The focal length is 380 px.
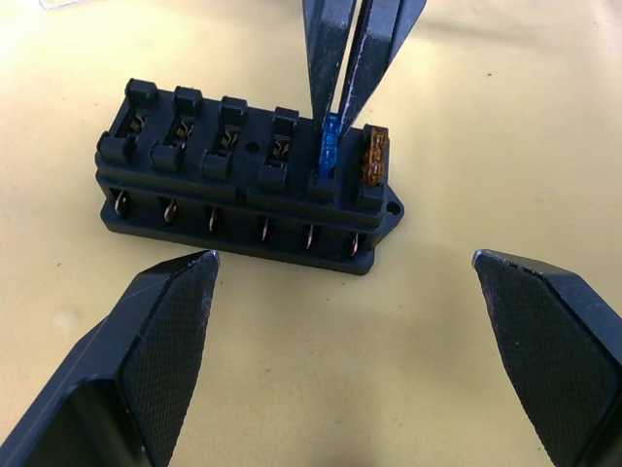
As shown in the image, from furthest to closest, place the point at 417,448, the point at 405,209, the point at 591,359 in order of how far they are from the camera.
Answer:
the point at 405,209, the point at 417,448, the point at 591,359

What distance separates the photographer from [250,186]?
0.117 m

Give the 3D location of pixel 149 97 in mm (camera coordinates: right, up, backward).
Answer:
(-53, 44, -123)

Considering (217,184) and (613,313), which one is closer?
(613,313)

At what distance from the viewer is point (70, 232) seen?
13.2 cm

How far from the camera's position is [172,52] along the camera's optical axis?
0.174 metres

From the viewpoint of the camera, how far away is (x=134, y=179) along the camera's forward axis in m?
0.117

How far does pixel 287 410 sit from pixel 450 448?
0.161ft

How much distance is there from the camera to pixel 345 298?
0.130m

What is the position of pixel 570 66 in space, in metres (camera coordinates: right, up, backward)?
(0.136, 0.088, -0.197)

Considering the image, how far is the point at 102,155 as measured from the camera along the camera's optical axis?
0.113 metres

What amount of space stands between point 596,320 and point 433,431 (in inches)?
2.60

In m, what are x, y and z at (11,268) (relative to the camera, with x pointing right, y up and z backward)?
(-0.099, -0.011, -0.123)

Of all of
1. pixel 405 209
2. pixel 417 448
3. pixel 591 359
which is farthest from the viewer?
pixel 405 209

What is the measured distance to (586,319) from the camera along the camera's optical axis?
65 millimetres

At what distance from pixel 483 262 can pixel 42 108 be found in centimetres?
17.4

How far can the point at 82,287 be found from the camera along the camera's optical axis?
12.3cm

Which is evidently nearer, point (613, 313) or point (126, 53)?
point (613, 313)

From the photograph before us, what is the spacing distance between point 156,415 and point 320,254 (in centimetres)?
7.4

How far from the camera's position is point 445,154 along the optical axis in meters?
0.161

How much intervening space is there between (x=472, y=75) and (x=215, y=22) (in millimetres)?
130

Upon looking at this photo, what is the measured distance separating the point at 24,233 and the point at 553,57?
255mm

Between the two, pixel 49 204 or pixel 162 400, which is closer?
pixel 162 400
